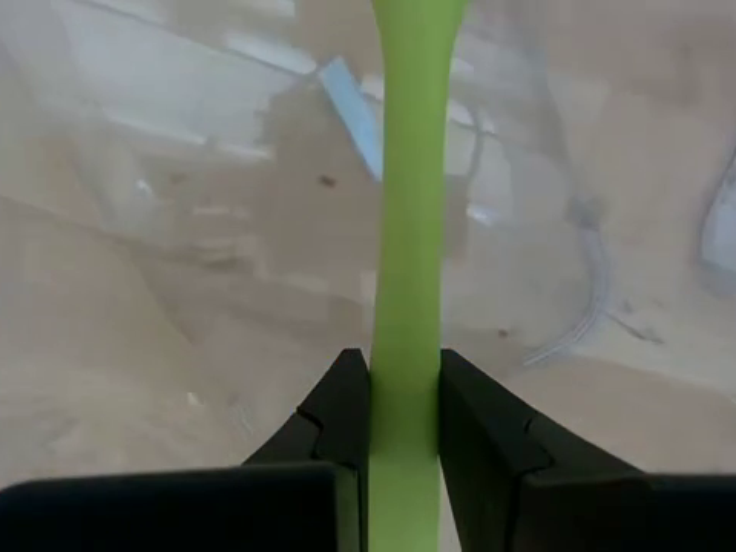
(1) Roughly how far is the light-green utensil seen at (408,200) from the spot at pixel (60,405) in the actual scene?
Solution: About 159 mm.
(2) What is the depth value of the spot at pixel (698,255)?
Solution: About 184 mm.
(3) Is the light-green utensil seen at (408,200) more than 200 mm from where the picture was taken? Return a boolean.
Solution: False
(4) is the spot at pixel (525,114) closer than 90 mm to the camera
Return a boolean.
Solution: False
(5) So how far away from us is the spot at pixel (488,342) in this picture?
Solution: About 185 mm.
(6) How much farther from the camera is the spot at pixel (101,466) than the spot at pixel (387,434)?
Solution: About 95 mm.
(7) Depth estimate for the spot at pixel (60,405), please.
Solution: About 176 mm.
(8) Quick one: depth of the spot at pixel (548,204)?
Solution: About 172 mm.
